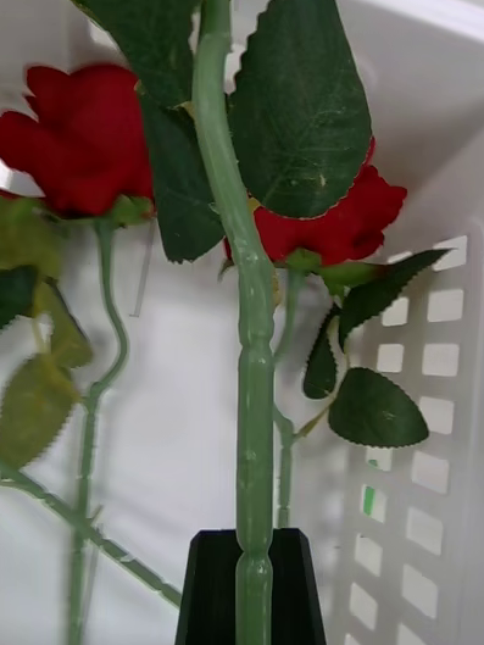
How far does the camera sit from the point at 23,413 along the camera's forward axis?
22.3 cm

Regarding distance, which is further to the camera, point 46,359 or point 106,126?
point 46,359

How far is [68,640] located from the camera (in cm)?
22.4

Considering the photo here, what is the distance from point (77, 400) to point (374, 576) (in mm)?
167

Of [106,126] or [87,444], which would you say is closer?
[106,126]

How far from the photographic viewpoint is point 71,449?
0.225m

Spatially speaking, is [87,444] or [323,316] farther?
[323,316]

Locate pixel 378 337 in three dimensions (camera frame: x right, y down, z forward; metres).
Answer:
(0.074, 0.008, 0.262)

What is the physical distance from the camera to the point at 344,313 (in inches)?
9.34

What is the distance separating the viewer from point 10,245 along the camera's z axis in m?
0.217

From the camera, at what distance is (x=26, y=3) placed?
0.186 m

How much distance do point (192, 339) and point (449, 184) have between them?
0.147 metres

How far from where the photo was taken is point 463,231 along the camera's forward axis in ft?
0.694

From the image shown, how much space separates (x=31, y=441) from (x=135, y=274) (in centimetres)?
9.4

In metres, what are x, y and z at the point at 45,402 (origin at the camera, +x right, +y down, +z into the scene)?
(-0.092, 0.038, 0.225)

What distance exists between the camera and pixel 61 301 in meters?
0.225

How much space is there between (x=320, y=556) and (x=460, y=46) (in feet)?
0.798

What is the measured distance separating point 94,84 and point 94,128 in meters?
0.016

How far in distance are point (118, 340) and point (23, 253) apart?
60 mm

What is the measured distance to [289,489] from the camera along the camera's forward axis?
9.89 inches

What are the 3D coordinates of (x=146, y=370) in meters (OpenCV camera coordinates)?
(-0.047, 0.024, 0.240)
